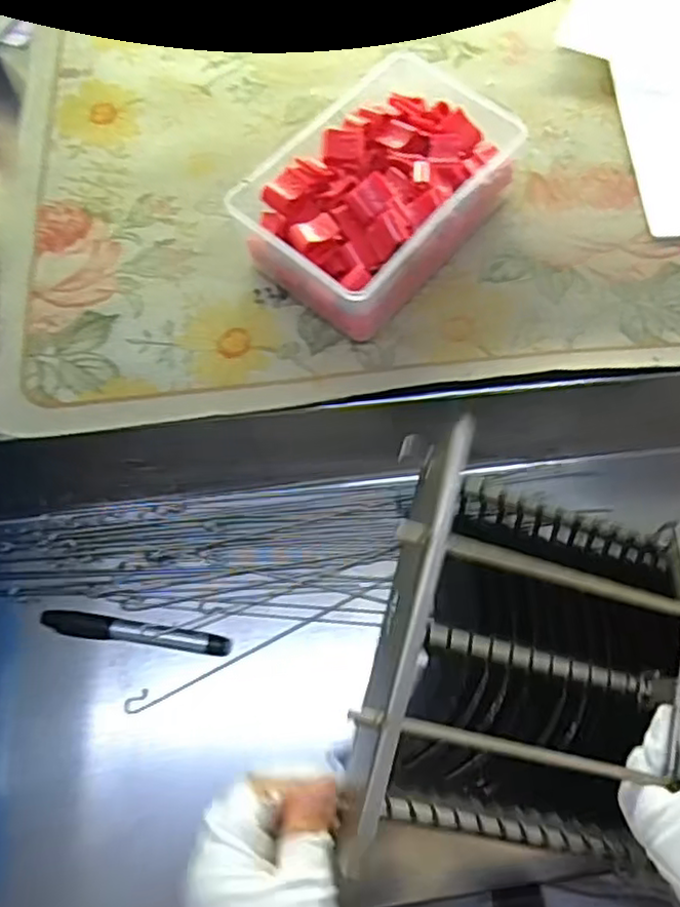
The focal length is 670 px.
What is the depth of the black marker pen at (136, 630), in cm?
49.6
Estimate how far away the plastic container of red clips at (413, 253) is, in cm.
45.0
